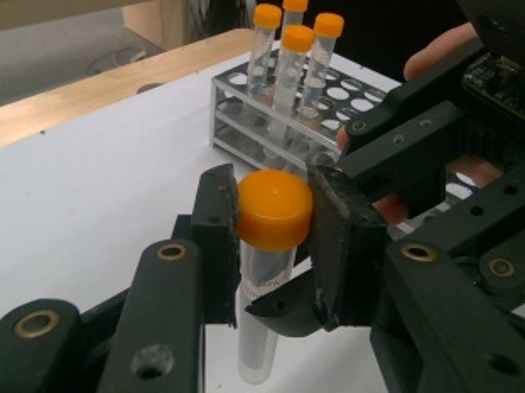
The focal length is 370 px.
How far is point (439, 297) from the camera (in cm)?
5.8
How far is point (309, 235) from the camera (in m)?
0.094
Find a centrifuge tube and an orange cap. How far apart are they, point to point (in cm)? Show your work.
Centrifuge tube: pixel (328, 21), depth ≈ 27.2 cm
Orange cap: pixel (274, 193), depth ≈ 8.9 cm
Difference in the image plane ≈ 14.1 cm
Depth difference = 27.2 − 8.9 = 18.3 cm
Straight-line distance = √(difference in the image plane² + depth difference²) = √(14.1² + 18.3²) = 23.1 cm
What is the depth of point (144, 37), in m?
2.150
